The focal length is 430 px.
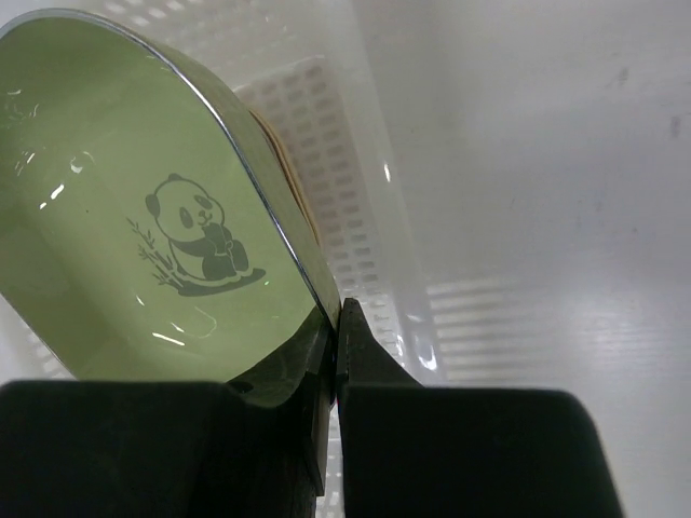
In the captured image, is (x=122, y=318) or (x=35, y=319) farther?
(x=122, y=318)

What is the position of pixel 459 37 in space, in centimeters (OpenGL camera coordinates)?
(5.8, 12.1, -23.2)

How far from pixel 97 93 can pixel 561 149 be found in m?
0.227

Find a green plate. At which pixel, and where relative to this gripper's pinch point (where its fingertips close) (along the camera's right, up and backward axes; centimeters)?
(140, 205), offset (-9.1, 4.2, -4.2)

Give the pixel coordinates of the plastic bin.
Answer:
(356, 162)

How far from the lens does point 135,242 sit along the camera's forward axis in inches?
7.86

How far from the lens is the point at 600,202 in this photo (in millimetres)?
236

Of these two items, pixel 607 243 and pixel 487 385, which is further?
pixel 487 385

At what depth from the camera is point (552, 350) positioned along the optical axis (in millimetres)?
267

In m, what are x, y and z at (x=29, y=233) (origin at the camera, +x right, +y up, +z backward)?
(-0.146, 0.010, -0.188)

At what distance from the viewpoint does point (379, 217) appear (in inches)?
10.65

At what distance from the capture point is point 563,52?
0.221 metres

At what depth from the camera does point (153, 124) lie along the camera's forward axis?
0.568ft

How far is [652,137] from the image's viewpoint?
22.0 centimetres

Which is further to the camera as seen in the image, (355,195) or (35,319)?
(355,195)

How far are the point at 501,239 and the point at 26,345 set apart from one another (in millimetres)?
446

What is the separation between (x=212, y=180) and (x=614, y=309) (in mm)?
235

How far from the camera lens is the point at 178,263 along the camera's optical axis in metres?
0.200

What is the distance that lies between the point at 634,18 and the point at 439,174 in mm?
121
